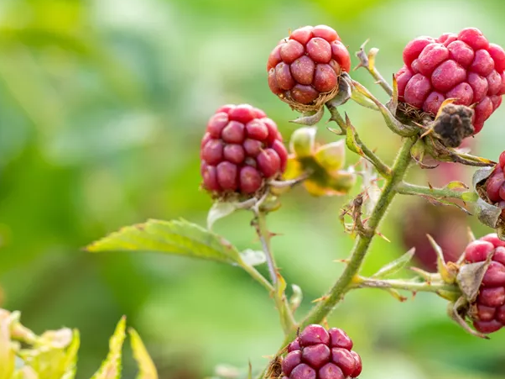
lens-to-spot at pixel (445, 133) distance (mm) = 204
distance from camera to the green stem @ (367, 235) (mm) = 211
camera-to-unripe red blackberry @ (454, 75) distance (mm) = 205
